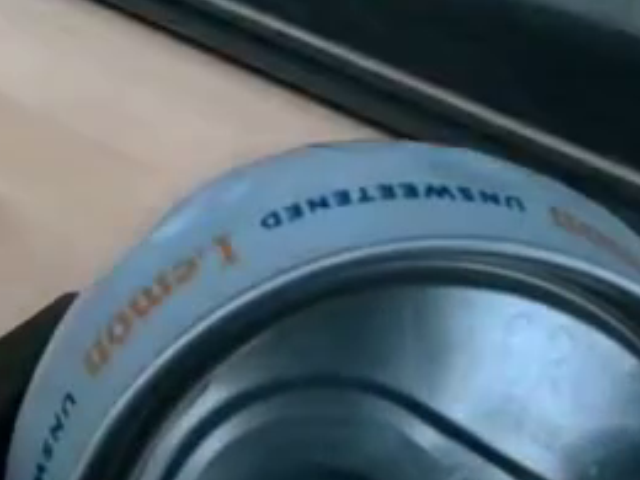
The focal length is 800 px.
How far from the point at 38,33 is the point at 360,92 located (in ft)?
0.545

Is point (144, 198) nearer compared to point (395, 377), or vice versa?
point (395, 377)

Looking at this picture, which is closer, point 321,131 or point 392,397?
point 392,397

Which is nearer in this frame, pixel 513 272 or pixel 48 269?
pixel 513 272

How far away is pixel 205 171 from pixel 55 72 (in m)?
0.094

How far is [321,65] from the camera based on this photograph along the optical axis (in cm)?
35.5

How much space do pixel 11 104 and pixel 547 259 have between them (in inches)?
14.11

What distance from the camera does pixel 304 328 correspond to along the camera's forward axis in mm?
65

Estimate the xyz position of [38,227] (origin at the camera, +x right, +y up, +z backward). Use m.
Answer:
(-0.129, 0.006, -0.360)

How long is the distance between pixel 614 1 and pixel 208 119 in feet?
0.627

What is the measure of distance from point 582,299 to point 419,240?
15mm

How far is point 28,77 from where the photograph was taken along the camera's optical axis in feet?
1.242

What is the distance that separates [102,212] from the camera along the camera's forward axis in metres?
0.358

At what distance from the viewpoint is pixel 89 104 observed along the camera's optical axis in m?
0.372

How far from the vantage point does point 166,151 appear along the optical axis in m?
0.362

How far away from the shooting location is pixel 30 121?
1.224ft

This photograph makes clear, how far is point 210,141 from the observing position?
1.186ft

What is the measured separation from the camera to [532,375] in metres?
0.067

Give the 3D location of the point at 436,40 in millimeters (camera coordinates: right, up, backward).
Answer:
(52, 91, -361)

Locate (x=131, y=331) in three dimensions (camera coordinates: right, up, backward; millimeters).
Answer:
(-16, -8, -67)
